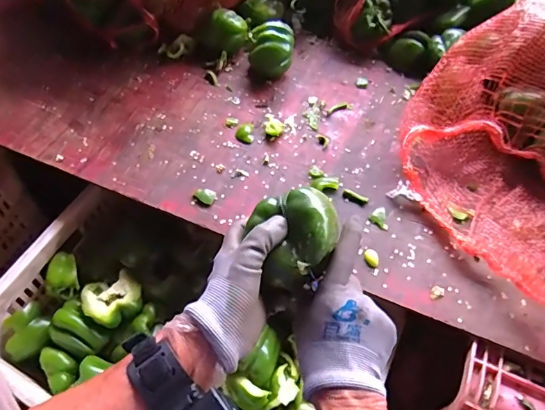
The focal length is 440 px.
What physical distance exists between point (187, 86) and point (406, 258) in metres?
0.45

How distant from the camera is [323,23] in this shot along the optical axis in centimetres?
90.9

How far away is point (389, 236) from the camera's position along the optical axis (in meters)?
0.61

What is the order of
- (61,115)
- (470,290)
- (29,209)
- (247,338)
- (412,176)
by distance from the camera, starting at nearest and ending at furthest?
(247,338) → (470,290) → (412,176) → (61,115) → (29,209)

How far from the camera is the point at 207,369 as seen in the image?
35.0cm

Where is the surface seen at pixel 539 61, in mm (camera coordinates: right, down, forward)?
(373, -201, 631)

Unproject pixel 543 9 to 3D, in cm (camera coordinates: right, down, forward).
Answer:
(38.8, -28.0, 64.3)

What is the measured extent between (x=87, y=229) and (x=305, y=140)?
0.39 m

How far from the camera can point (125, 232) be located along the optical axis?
680mm

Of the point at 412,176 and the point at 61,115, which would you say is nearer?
the point at 412,176

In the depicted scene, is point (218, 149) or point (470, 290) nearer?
point (470, 290)

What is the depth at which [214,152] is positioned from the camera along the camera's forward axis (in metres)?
0.67

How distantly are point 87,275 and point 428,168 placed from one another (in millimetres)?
537

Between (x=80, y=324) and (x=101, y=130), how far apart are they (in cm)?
29.4

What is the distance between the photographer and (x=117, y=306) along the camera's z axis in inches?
24.53

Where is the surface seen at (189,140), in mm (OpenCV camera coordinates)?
(-129, -100, 686)

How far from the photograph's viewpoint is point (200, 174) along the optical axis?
65.0cm

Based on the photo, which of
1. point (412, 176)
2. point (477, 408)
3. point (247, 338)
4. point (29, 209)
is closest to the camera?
point (247, 338)

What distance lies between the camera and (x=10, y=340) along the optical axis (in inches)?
24.89

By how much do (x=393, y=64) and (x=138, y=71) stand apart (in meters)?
0.46

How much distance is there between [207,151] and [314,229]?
33.8 centimetres

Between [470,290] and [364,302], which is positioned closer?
[364,302]

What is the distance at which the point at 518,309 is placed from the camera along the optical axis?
556 millimetres
